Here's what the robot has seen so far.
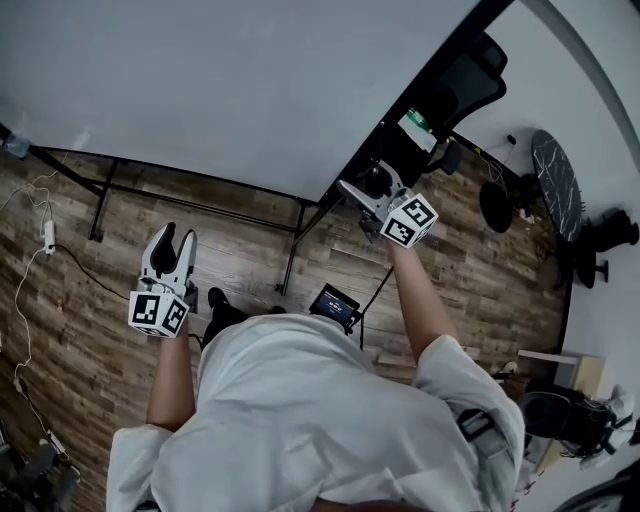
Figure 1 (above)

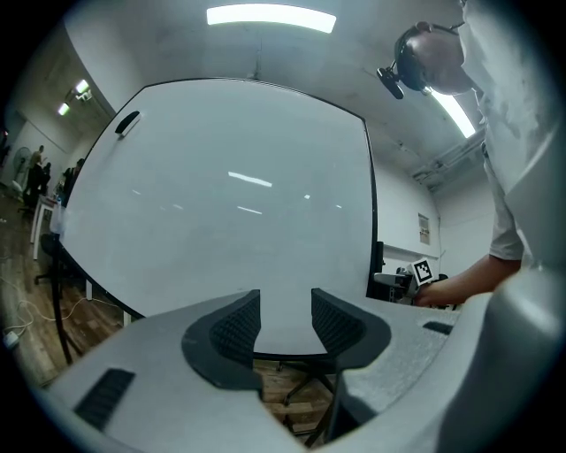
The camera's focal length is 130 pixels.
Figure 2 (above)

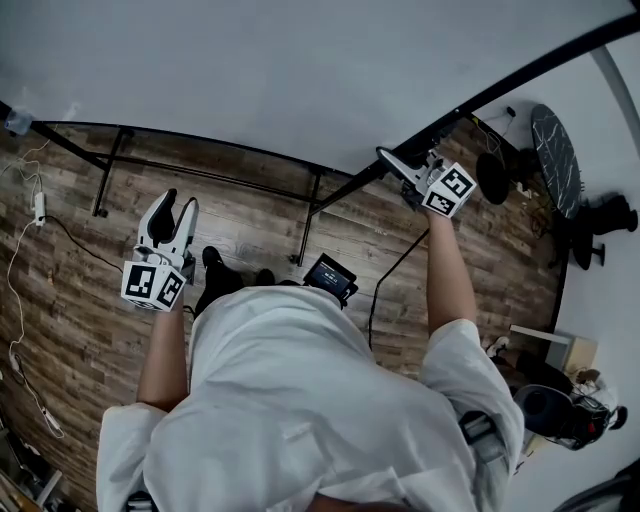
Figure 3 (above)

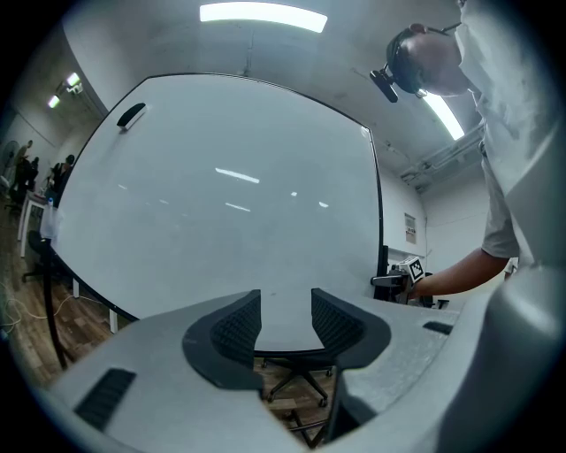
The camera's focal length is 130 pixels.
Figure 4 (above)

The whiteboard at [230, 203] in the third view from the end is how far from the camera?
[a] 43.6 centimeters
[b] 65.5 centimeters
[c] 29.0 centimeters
[c] 29.0 centimeters
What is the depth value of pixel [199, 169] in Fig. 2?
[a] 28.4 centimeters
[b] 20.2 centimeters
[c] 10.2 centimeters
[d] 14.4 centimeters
[a] 28.4 centimeters
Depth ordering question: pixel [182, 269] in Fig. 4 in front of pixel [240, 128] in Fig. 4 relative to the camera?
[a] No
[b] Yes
[b] Yes
